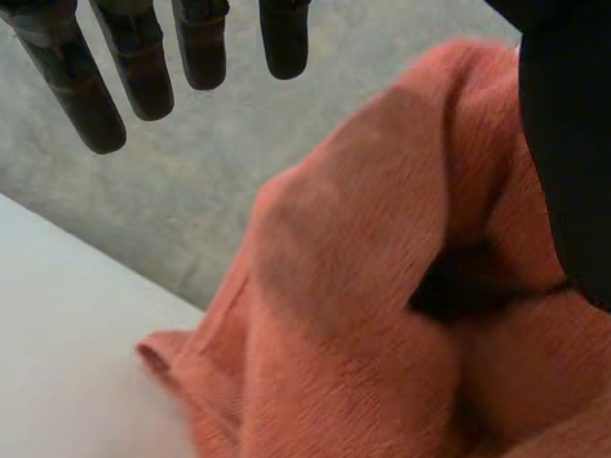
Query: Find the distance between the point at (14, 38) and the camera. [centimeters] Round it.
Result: 41 centimeters
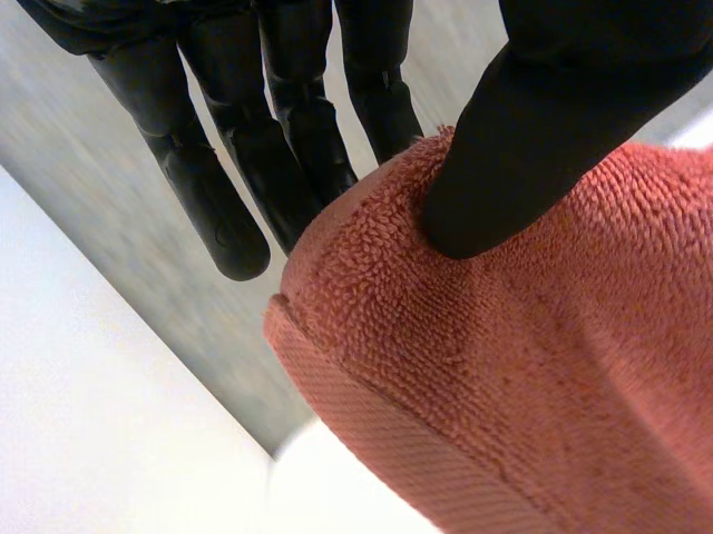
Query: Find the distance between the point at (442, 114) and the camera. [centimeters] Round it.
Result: 71 centimeters
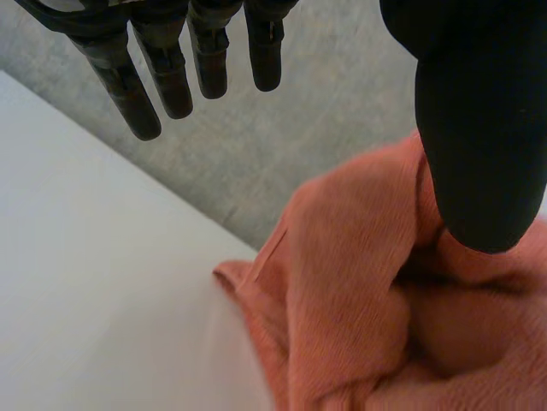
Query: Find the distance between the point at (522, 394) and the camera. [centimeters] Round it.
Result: 13 centimeters
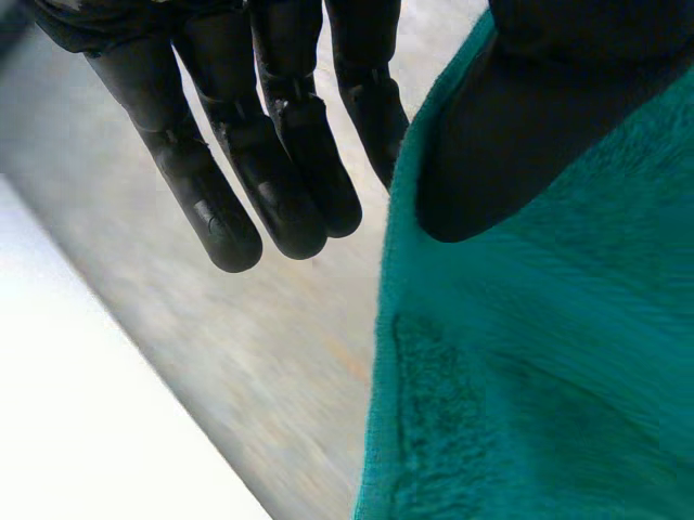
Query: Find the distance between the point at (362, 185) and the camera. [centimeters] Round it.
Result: 65 centimeters
